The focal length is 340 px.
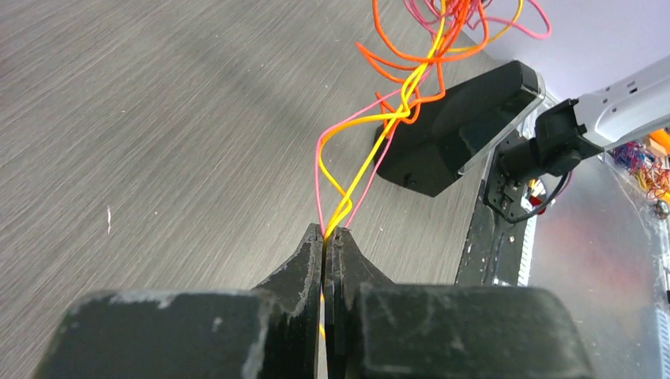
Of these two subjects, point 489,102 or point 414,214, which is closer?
point 489,102

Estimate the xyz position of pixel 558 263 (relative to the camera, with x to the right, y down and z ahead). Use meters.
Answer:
(0.378, 0.124, 0.573)

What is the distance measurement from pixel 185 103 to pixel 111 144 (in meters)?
0.088

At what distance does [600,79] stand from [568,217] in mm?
321

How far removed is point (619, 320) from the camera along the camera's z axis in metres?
0.596

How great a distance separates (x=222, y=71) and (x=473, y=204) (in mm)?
408

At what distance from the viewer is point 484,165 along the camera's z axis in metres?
0.579

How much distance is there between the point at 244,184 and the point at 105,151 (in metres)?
0.134

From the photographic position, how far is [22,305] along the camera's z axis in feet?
0.849

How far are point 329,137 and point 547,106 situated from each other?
0.579 meters

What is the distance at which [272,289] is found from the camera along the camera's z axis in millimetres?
79

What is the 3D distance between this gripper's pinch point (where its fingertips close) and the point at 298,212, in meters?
0.245

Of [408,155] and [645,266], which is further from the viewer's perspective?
[645,266]

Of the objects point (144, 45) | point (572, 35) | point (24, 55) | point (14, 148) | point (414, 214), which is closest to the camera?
point (14, 148)

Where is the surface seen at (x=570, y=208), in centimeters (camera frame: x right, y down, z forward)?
(45.4, 3.6, 65.1)

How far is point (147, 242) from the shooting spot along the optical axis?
0.312 meters

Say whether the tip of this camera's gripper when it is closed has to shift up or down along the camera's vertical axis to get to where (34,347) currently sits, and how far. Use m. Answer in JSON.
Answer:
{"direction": "down", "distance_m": 0.099}

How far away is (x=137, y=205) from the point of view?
319 millimetres

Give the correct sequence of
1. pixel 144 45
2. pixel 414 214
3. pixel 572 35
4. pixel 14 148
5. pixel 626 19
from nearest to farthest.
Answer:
pixel 14 148 → pixel 144 45 → pixel 414 214 → pixel 626 19 → pixel 572 35

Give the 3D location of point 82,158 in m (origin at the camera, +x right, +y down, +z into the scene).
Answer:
(-0.233, -0.029, 0.311)

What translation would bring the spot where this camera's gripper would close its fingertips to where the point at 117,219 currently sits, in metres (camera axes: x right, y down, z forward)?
(-0.194, 0.008, 0.158)

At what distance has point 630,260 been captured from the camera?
68.5cm

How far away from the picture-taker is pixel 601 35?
65.7 cm

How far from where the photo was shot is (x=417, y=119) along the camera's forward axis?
0.415 metres

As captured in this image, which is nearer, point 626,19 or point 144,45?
point 144,45

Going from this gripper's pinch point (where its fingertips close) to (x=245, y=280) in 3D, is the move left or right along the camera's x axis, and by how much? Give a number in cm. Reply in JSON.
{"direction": "left", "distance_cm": 8.6}

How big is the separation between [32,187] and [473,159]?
44.7cm
